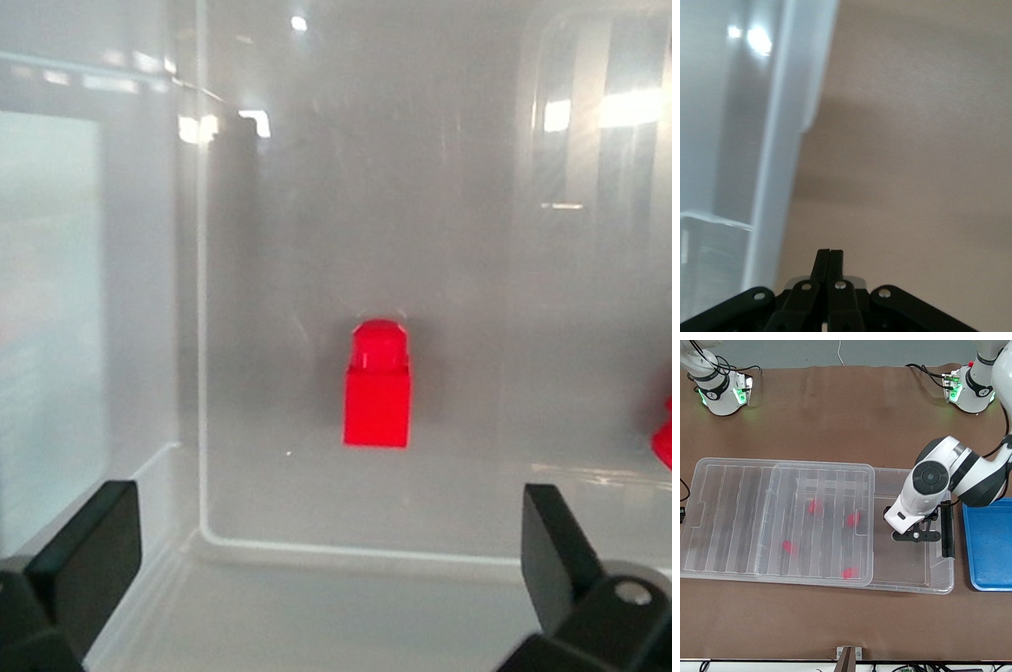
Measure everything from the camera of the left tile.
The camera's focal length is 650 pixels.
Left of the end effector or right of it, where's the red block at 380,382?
Right, that's it.
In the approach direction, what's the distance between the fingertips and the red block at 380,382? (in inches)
5 inches ahead.
